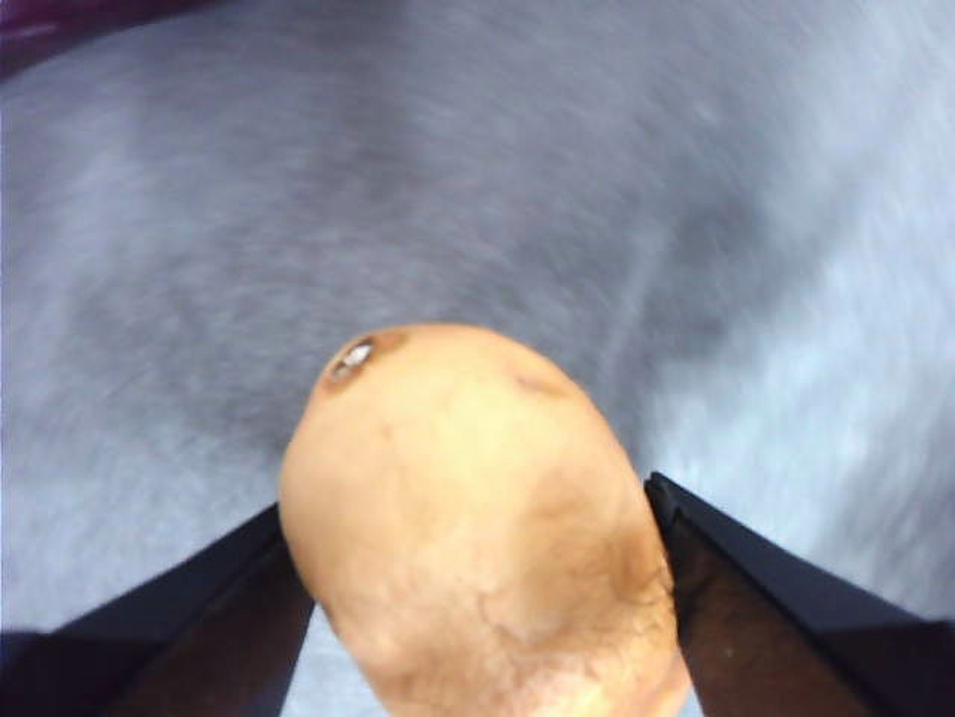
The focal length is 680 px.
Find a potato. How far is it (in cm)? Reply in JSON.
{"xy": [469, 526], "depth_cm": 9.1}
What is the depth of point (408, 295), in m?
0.143
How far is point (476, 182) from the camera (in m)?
0.143
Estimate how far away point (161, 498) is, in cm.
13.7
